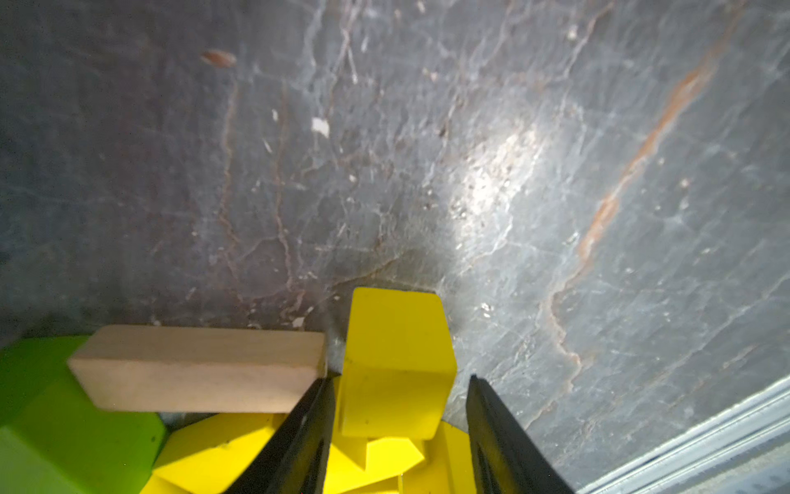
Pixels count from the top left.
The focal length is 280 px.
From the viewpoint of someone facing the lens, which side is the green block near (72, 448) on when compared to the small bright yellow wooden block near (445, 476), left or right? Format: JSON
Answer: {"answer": "right"}
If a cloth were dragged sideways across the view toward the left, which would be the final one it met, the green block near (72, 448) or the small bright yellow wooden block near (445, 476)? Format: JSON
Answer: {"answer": "the green block"}
